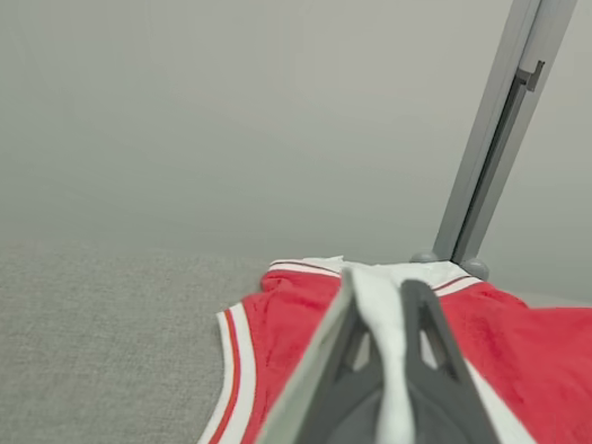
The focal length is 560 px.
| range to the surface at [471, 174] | 65.4 centimeters |
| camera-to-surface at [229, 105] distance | 62.6 centimeters |
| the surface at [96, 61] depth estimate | 61.2 centimeters |
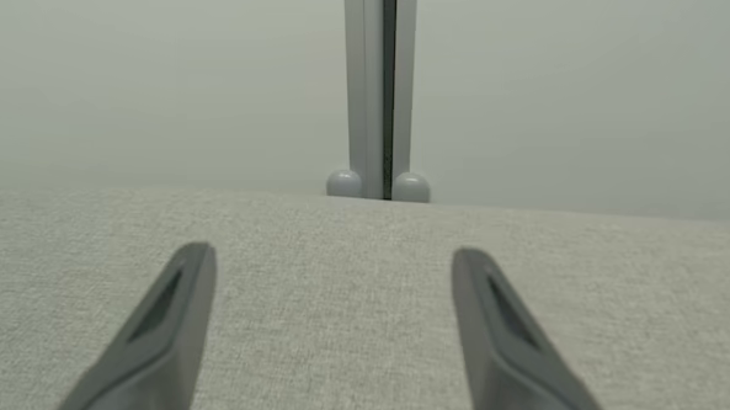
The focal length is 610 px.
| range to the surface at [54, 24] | 61.7 centimeters |
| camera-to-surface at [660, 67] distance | 54.0 centimeters |
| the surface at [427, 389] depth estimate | 20.4 centimeters |
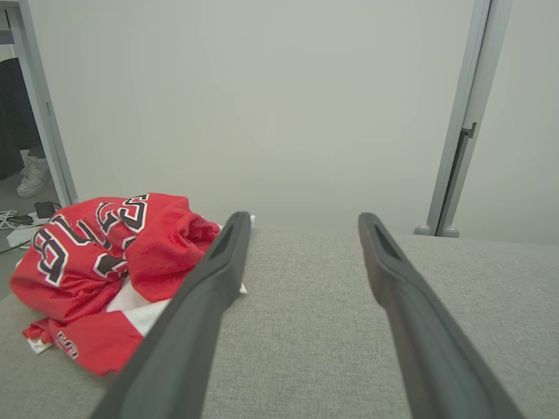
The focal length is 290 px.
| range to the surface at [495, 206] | 63.9 centimeters |
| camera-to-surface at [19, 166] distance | 163.1 centimeters |
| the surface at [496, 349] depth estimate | 22.8 centimeters |
